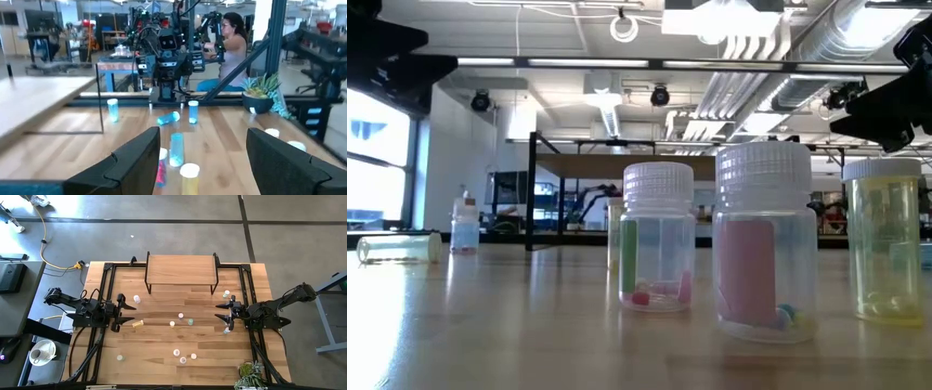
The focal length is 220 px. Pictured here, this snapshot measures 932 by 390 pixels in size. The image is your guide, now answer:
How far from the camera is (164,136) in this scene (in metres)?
0.547

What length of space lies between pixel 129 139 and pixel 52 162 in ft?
0.544

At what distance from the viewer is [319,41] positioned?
0.777 m

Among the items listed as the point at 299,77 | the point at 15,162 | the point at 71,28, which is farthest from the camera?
the point at 71,28

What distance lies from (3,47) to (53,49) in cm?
85.9

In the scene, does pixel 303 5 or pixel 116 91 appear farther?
pixel 303 5

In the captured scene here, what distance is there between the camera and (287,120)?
0.631 m

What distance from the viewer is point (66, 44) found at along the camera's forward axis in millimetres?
4388

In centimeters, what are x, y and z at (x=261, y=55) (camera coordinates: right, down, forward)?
(29.8, -14.4, 72.7)

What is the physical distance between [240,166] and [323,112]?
1.759ft

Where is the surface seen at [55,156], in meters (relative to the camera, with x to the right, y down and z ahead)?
(-0.244, 0.123, 0.467)

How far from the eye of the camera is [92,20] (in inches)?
169.48

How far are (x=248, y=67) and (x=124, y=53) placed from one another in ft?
4.620

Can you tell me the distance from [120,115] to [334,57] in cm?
74.5

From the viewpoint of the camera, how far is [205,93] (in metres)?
0.792

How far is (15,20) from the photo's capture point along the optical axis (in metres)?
4.208

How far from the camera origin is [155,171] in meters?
0.096

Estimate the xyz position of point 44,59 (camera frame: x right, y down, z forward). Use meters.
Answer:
(-2.508, -0.745, 4.429)

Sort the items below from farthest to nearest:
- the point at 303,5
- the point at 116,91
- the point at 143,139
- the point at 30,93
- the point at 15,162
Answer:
the point at 303,5 > the point at 116,91 > the point at 15,162 > the point at 30,93 > the point at 143,139

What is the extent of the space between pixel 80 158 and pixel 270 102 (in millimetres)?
543

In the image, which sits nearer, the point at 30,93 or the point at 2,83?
the point at 30,93

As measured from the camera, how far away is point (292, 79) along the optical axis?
383.3 centimetres

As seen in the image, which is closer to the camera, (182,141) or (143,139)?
(143,139)
